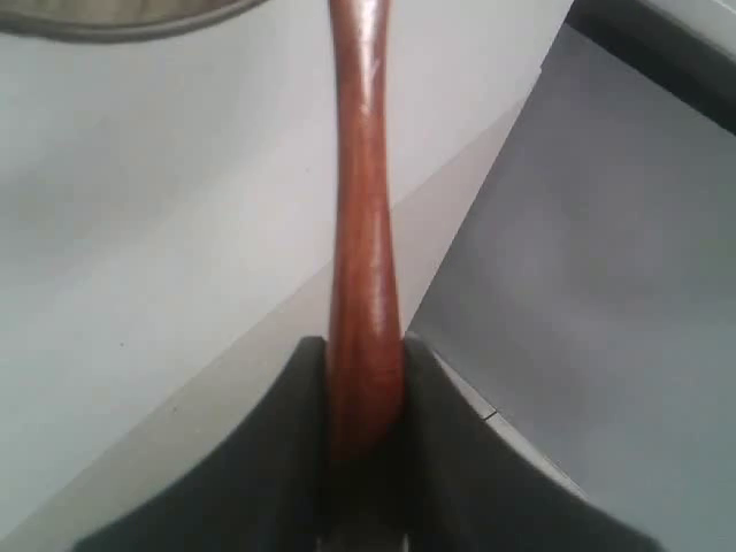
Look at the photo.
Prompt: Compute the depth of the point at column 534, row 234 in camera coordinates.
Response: 90.7 cm

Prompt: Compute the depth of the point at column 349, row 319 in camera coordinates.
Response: 10.0 cm

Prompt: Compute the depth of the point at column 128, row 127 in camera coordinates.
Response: 22.0 cm

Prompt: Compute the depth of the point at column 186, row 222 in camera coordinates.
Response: 28.8 cm

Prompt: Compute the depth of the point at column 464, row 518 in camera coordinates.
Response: 6.2 cm

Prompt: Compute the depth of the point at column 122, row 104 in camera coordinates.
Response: 21.1 cm

